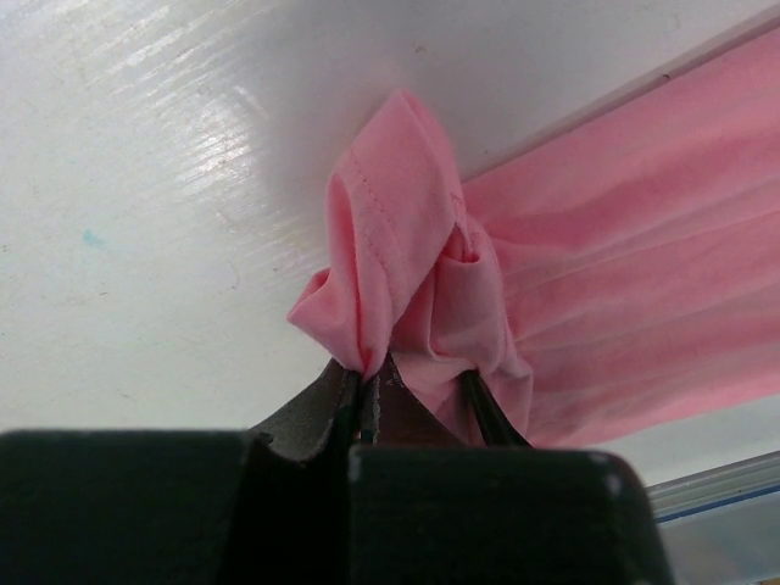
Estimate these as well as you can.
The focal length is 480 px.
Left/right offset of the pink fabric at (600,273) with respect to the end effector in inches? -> right: 3 in
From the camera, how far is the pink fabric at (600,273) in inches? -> approximately 6 in
